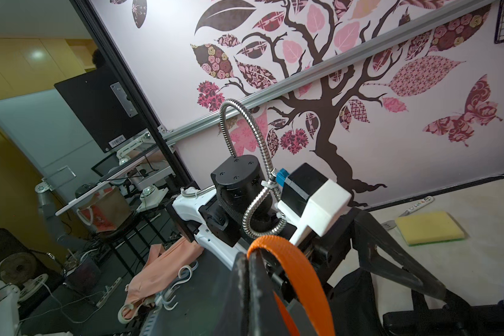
the yellow sponge breadth:
7.1 centimetres
